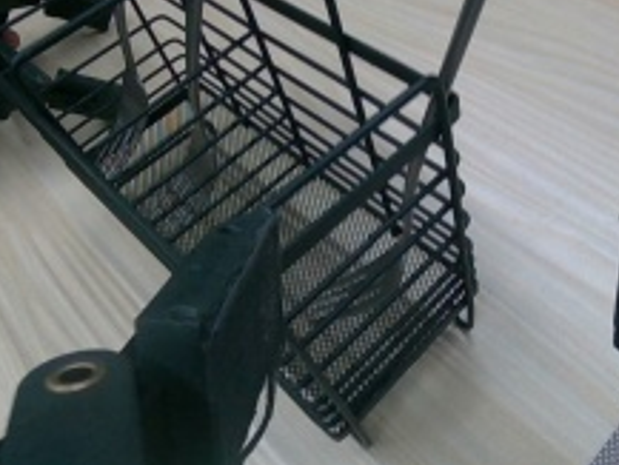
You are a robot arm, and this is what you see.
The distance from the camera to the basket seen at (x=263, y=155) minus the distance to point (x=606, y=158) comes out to 56mm.
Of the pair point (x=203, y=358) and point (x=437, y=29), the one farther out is point (x=437, y=29).
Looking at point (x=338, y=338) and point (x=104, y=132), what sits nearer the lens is point (x=338, y=338).
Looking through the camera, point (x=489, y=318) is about 259mm away.
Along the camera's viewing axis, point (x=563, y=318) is 249mm out.
